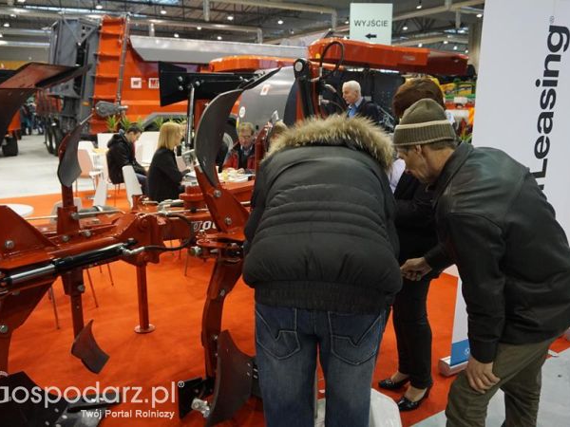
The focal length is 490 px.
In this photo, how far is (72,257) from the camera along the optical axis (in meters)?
1.87

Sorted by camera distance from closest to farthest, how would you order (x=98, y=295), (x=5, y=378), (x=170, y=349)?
(x=5, y=378) < (x=170, y=349) < (x=98, y=295)

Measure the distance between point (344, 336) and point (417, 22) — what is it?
62.3 feet

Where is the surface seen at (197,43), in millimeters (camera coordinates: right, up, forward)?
(-1643, 3185, 9103)

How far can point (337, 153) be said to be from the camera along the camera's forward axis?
1.41 meters

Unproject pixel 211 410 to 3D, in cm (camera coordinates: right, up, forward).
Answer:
(-32, -87, 214)

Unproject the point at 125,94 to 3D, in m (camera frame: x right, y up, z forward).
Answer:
(-2.89, 2.16, 8.82)

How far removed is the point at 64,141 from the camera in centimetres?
209

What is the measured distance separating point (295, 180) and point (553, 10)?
1.80m

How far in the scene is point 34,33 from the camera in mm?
17812

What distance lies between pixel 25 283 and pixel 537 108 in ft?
7.90

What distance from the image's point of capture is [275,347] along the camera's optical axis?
145 centimetres

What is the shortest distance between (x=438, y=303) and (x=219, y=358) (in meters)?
2.09

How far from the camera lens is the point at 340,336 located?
139 cm

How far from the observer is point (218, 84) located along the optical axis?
7.57ft

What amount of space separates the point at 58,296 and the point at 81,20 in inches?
205

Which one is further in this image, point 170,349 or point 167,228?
point 170,349

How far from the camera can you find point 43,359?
113 inches

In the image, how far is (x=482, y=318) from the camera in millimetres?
1424

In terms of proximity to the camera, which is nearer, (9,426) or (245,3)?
(9,426)

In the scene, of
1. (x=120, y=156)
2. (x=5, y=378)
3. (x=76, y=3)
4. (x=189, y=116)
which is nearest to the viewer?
(x=5, y=378)

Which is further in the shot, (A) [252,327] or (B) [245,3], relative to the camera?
(B) [245,3]

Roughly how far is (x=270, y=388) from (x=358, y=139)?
801 millimetres
